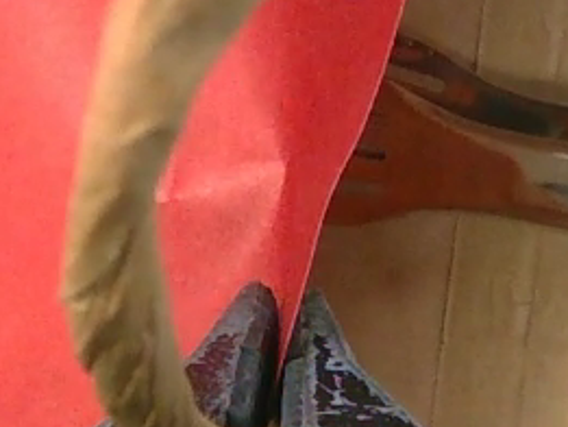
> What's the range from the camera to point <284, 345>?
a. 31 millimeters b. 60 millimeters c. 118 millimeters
c.
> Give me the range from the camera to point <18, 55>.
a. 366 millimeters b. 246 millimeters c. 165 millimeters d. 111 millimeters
b.
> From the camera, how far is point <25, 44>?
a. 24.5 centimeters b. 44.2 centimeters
a.
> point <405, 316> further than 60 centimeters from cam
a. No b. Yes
a.
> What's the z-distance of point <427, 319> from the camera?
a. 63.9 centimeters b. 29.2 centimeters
b.
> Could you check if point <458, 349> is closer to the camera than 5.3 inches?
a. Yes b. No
b.
